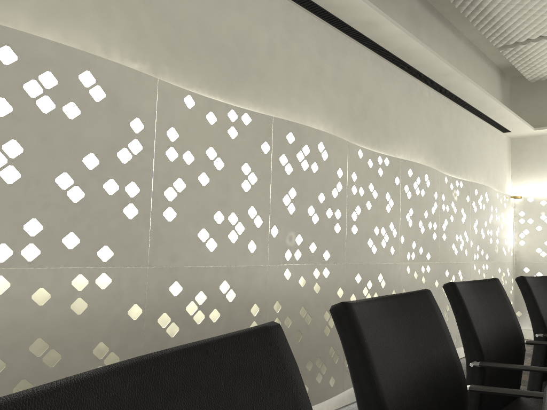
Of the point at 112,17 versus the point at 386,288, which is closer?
the point at 112,17

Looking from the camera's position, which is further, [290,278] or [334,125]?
[334,125]

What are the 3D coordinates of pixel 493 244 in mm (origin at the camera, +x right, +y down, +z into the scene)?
(1961, 355, 4226)

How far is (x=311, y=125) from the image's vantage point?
2.39m

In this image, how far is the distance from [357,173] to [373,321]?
181 centimetres

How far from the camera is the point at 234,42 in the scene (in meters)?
2.01

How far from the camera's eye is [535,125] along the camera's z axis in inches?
188

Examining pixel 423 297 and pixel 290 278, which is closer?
pixel 423 297

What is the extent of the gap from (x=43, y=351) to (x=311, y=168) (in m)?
1.37

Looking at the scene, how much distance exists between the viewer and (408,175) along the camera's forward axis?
3.02m

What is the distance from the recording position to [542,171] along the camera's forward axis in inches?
185

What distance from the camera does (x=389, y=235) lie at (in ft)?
9.21

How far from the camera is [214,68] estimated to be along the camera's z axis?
6.31 feet

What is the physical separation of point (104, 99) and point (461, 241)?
2.99m

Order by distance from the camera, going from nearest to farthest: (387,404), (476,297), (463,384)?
1. (387,404)
2. (463,384)
3. (476,297)

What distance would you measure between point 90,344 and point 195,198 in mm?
608

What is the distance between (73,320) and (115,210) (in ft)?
1.16

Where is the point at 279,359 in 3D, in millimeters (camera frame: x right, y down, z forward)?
(7, 173, 529)

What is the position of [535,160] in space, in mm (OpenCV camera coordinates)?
(2625, -447, 4745)

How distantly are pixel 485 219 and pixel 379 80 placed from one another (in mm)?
1875

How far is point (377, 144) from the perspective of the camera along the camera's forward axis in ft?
9.45

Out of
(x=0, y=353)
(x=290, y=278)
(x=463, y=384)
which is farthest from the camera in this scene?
(x=290, y=278)

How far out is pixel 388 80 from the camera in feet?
9.86
